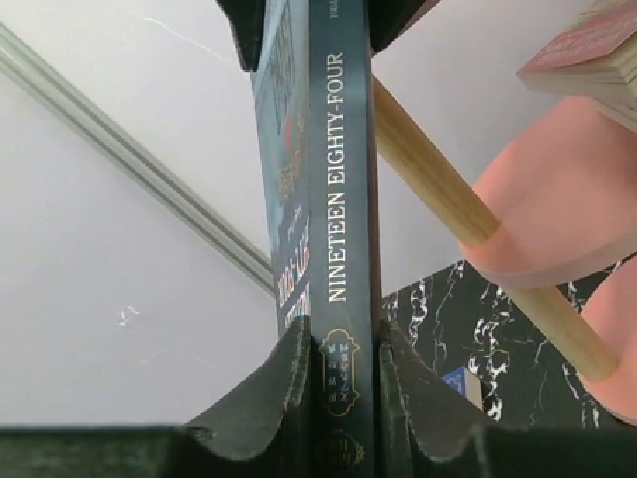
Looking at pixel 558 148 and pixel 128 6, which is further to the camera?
pixel 128 6

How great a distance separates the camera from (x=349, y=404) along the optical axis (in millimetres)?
116

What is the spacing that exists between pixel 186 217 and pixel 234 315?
152 millimetres

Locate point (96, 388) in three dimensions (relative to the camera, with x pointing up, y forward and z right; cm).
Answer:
(-16.3, 60.8, -24.1)

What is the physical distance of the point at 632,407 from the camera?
37.7 centimetres

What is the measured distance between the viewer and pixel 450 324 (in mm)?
657

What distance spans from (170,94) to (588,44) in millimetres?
515

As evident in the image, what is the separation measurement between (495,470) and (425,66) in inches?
22.98

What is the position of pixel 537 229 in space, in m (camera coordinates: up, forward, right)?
(0.006, 0.326, 0.134)

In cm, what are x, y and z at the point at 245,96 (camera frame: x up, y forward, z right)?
(16.7, 65.9, -8.5)

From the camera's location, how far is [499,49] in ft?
1.790

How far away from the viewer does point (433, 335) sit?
2.195ft

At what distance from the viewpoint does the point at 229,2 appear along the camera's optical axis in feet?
0.441

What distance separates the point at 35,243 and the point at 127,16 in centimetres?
27.3

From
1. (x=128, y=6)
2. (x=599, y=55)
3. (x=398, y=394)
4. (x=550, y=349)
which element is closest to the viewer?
(x=398, y=394)

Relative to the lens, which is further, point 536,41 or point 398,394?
point 536,41

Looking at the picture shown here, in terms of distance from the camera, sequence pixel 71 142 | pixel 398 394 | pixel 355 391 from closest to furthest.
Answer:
pixel 398 394 < pixel 355 391 < pixel 71 142

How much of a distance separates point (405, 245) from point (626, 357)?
1.228 feet

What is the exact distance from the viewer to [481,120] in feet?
1.970

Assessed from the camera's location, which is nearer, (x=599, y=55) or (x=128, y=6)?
(x=599, y=55)

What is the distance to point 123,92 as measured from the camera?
706 mm

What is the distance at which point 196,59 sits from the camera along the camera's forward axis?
0.646 meters

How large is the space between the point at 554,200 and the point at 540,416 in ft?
0.767
